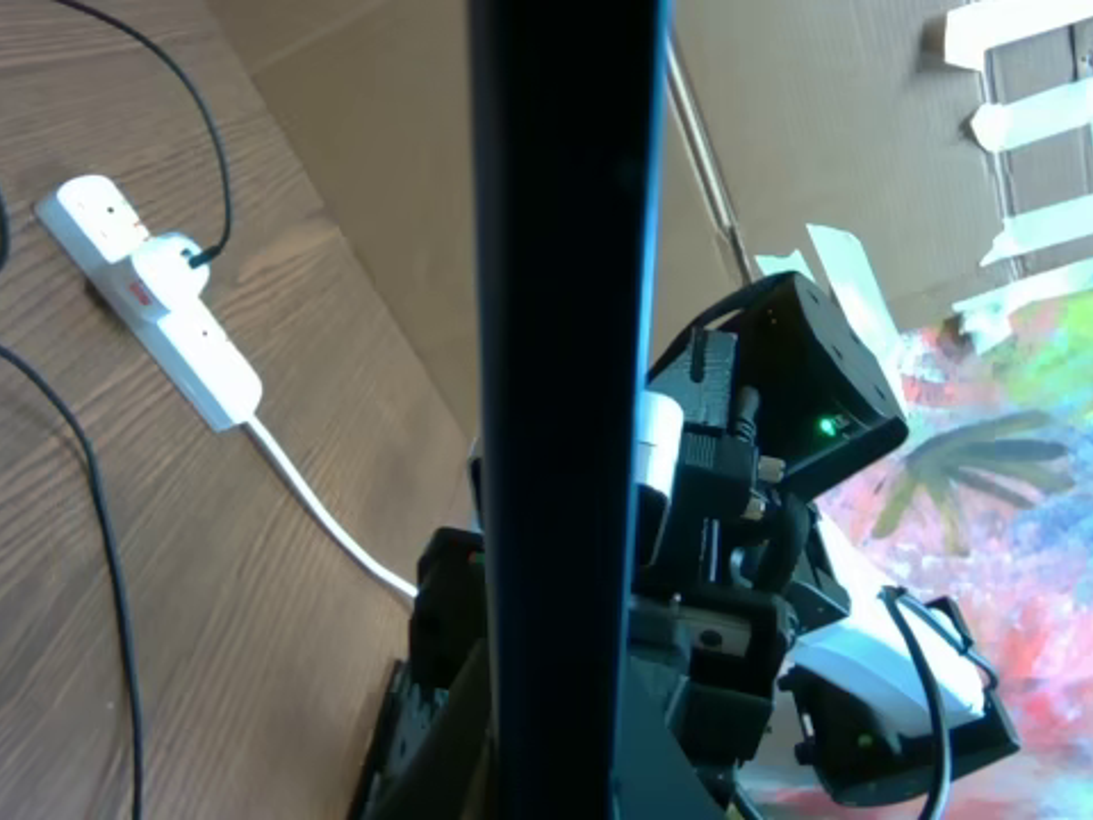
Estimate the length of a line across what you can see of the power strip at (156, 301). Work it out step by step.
True size ~ 6.5 cm
Edge pixels: (129, 324), (199, 267)
Size in pixels = sqrt((199 - 129)**2 + (324 - 267)**2) = 90 px
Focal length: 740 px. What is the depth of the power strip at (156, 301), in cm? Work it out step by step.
Depth = focal length * true size / size in pixels = 740 * 6.5 / 90 = 53.4 cm
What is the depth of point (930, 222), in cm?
87.7
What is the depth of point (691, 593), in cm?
20.6
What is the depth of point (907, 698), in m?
0.401
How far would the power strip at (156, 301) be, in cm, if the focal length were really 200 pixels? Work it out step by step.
Depth = focal length * true size / size in pixels = 200 * 6.5 / 90 = 14.4 cm
